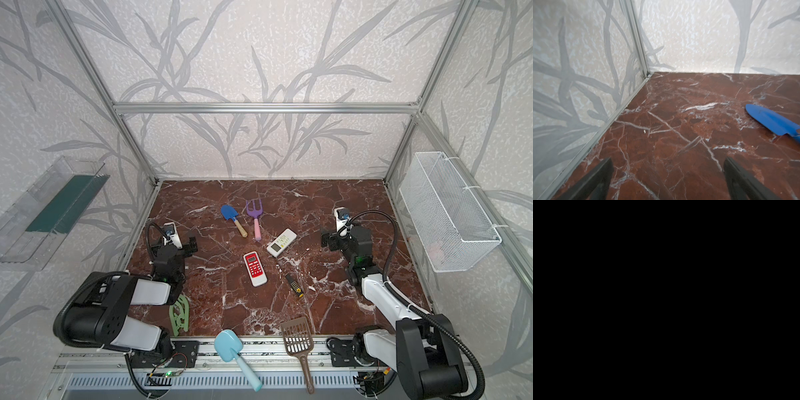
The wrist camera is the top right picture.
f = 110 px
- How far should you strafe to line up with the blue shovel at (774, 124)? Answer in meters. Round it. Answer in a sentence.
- Lining my fingers up with the blue shovel at (774, 124) takes a sideways move of 0.21 m to the right.
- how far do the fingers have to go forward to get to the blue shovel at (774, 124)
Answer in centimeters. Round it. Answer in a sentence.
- In the gripper's forward direction, the gap from the tips to the blue shovel at (774, 124) measures 11 cm.
